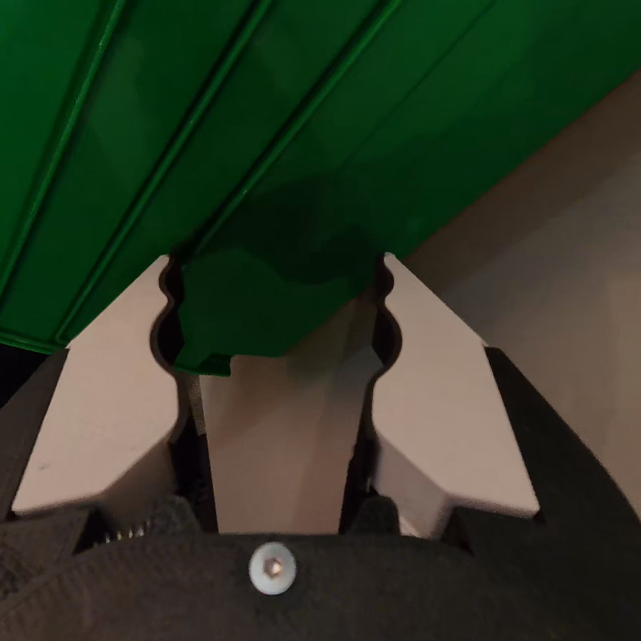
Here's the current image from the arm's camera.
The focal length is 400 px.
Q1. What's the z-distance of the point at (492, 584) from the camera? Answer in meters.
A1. roughly 0.053 meters

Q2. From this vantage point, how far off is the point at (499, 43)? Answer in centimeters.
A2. roughly 11.6 centimeters

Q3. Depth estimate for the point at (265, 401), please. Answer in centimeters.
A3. roughly 25.6 centimeters

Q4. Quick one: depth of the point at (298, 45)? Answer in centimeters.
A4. roughly 9.8 centimeters

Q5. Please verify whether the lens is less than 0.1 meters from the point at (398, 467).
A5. yes

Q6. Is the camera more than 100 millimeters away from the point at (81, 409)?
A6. no

